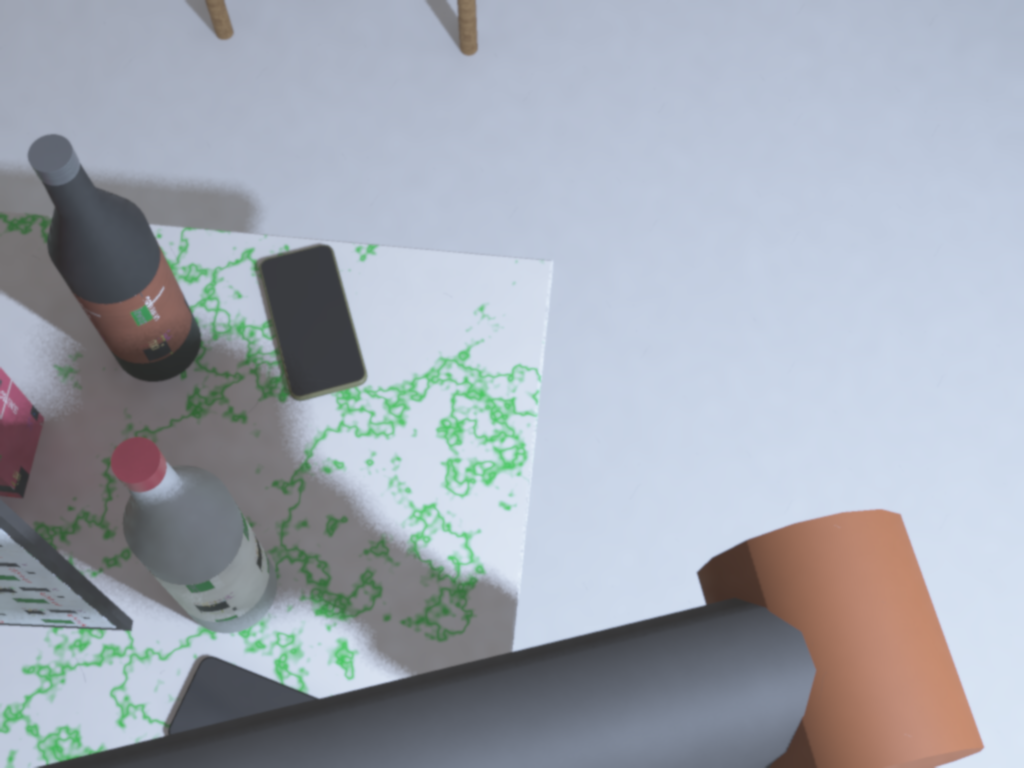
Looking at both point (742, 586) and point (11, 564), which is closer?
point (742, 586)

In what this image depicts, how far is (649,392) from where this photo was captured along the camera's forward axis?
1869 millimetres

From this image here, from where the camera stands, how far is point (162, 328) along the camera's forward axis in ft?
3.613

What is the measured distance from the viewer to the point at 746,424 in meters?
1.850

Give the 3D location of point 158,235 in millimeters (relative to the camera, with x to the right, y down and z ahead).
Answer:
(-320, -134, 1231)

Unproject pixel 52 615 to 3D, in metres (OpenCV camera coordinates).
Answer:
(-0.329, 0.166, 0.973)

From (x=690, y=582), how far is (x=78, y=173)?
106.5 centimetres

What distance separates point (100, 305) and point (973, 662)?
3.945 ft

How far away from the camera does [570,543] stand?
70.24 inches

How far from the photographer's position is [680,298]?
1.925 metres

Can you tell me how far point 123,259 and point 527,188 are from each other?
41.79 inches

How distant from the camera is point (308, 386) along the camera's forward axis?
116.4cm

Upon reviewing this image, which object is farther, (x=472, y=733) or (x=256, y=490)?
(x=256, y=490)

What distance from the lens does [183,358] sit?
116.2 centimetres

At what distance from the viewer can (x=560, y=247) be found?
1.958 m

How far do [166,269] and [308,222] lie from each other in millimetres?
916

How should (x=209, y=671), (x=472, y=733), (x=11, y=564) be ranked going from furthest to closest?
(x=209, y=671) → (x=11, y=564) → (x=472, y=733)

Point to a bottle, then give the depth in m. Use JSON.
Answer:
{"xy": [193, 539], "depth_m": 0.902}
